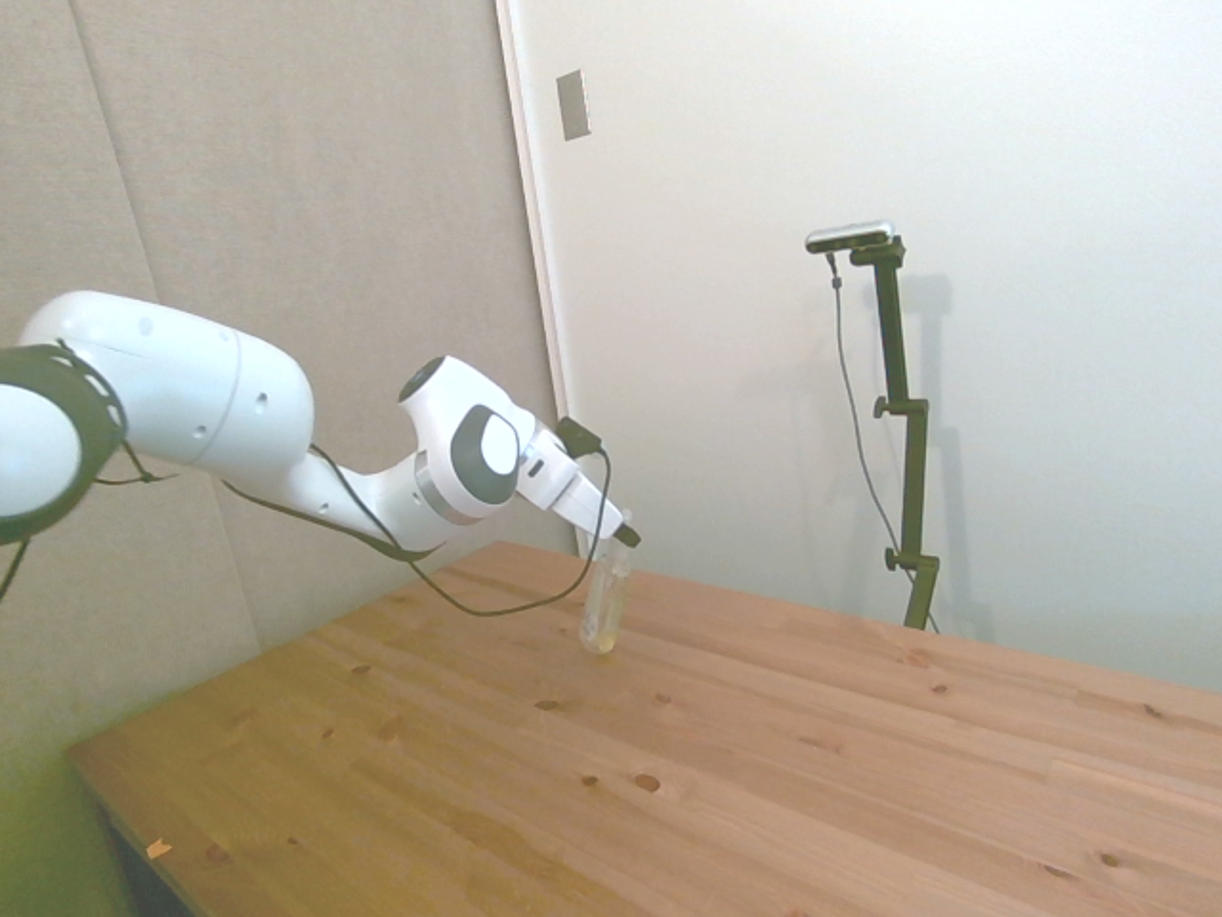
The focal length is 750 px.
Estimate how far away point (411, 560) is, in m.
0.749
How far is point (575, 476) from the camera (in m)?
0.795
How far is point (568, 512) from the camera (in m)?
0.793
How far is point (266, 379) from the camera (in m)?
0.527
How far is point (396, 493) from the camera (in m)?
0.727
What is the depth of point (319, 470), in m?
0.680
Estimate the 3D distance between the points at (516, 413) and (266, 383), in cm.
31.8
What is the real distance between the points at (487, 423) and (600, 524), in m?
0.173
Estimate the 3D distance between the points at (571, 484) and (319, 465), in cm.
25.0
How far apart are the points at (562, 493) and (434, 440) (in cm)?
15.2
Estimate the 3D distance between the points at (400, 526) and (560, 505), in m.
0.165
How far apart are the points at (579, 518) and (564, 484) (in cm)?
4.1
